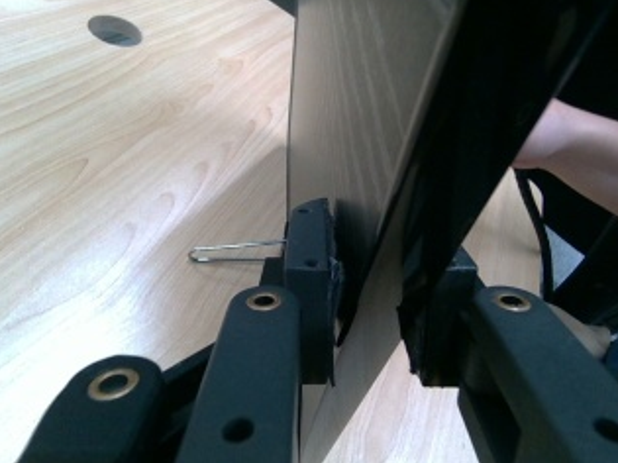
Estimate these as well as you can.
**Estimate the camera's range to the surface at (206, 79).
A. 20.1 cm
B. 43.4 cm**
B. 43.4 cm

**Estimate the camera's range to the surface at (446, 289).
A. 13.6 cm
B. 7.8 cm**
B. 7.8 cm

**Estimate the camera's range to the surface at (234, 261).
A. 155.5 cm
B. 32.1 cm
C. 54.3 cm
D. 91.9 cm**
B. 32.1 cm

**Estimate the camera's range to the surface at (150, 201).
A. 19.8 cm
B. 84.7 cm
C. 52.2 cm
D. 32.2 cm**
D. 32.2 cm

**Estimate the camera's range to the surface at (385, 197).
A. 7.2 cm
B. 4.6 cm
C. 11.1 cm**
A. 7.2 cm

